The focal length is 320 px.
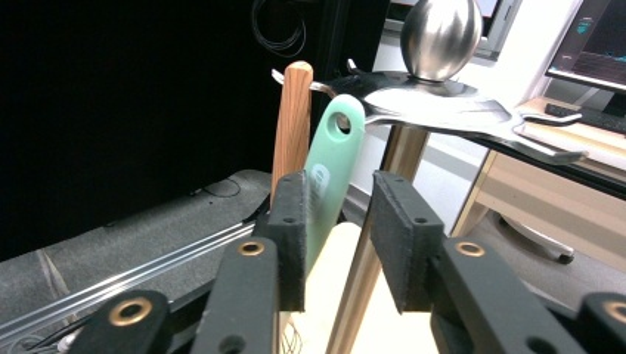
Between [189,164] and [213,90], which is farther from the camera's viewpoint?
[189,164]

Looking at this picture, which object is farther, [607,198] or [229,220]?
[229,220]

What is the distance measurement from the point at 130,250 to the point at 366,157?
1.217 metres

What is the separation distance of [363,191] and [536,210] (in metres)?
0.829

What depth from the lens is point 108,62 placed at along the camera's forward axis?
102.1 cm

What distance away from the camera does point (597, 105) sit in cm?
155.8

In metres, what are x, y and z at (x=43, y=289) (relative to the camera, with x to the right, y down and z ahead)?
(-0.926, 0.391, 1.098)

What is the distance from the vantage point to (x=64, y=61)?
3.069ft

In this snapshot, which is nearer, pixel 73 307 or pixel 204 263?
pixel 73 307

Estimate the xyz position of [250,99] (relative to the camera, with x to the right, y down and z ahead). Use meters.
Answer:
(-0.299, -0.372, 1.546)

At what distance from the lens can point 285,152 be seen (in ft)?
0.564

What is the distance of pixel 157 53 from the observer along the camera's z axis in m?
1.121

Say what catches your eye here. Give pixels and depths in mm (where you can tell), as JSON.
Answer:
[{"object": "knobbed hook ring", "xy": [443, 96]}, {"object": "wooden handle", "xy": [290, 126], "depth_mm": 165}]

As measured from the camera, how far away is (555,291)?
1.449m

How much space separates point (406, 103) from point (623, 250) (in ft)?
4.865

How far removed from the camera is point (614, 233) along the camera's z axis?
1.129m

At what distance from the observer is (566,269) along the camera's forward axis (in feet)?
5.236
